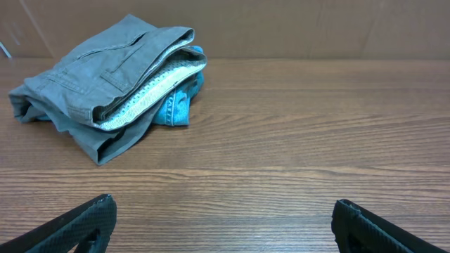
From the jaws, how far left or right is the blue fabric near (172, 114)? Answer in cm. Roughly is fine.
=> 8cm left
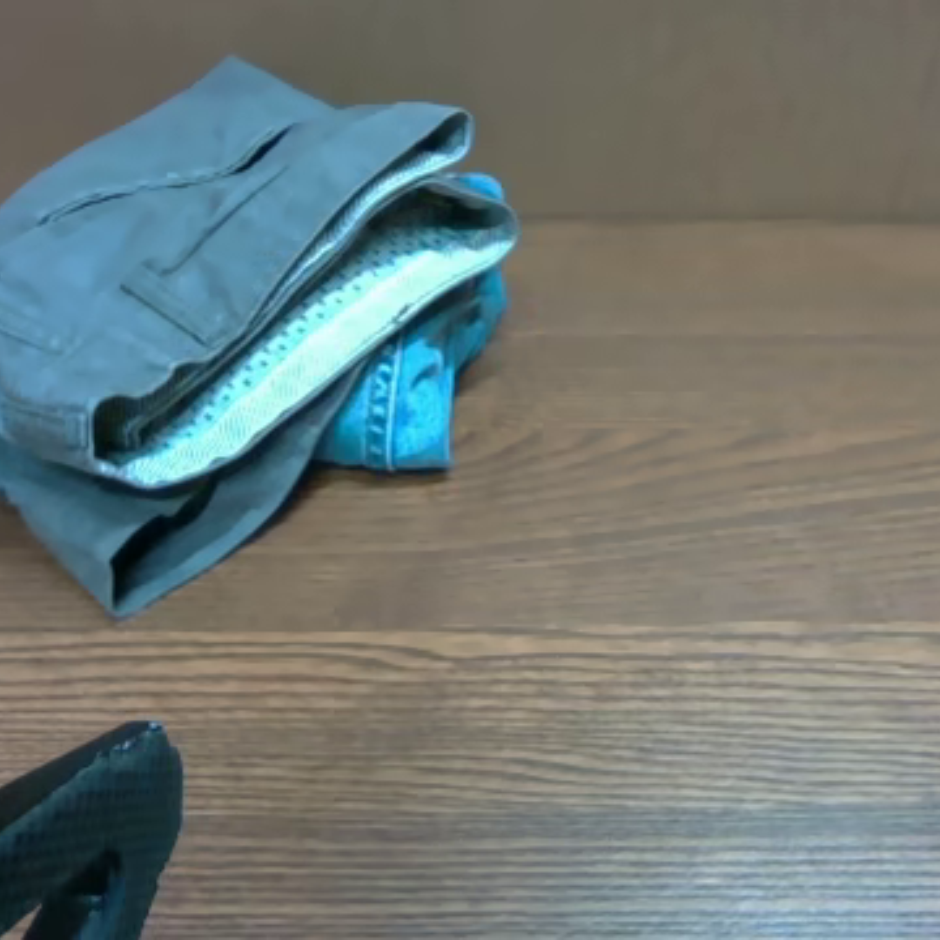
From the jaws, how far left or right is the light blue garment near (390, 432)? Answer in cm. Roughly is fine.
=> 8cm left
